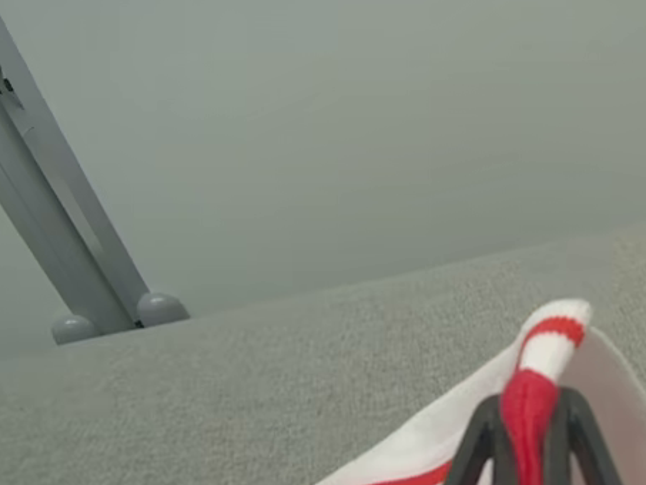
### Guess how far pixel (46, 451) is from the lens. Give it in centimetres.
29.5 centimetres

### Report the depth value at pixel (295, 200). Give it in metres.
0.622 metres

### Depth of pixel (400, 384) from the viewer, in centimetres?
26.6 centimetres

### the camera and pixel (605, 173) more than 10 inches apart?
Yep

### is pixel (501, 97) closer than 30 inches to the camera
Yep

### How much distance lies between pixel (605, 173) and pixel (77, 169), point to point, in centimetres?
42.2 centimetres

